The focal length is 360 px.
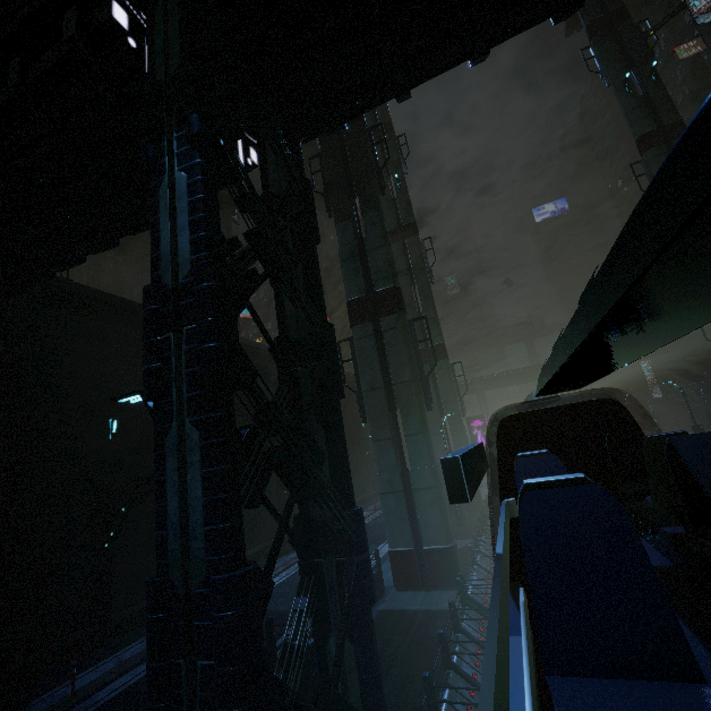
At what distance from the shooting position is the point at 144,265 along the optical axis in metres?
66.5

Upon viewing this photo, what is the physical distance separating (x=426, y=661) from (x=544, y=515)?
333 inches

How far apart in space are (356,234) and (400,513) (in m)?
10.8

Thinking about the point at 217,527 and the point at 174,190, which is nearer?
the point at 217,527

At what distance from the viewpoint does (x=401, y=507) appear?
12.1 metres

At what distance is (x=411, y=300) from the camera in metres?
24.5

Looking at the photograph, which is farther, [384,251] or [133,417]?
[133,417]

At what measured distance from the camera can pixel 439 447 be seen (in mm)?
22120

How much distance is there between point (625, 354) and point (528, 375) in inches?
2157

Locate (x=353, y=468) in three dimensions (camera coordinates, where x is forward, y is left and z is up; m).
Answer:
(37.21, 0.16, -11.49)

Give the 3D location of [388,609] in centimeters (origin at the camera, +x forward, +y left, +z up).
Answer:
(1055, -97, -735)

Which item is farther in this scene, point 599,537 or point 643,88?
point 643,88

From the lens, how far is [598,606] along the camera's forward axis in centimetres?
148

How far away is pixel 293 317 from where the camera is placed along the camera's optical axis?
6.43m

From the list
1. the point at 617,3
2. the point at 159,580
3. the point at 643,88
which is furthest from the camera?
the point at 617,3

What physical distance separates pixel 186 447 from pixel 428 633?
342 inches

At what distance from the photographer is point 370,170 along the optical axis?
15.0 meters

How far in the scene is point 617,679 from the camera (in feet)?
4.51

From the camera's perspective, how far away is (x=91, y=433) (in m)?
15.0

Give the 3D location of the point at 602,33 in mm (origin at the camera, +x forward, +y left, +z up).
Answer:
(22561, -15489, 20188)

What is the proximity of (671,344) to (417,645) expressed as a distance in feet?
180

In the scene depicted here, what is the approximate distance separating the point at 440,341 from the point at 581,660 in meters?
22.3

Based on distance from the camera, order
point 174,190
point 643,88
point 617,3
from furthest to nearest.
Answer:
1. point 617,3
2. point 643,88
3. point 174,190
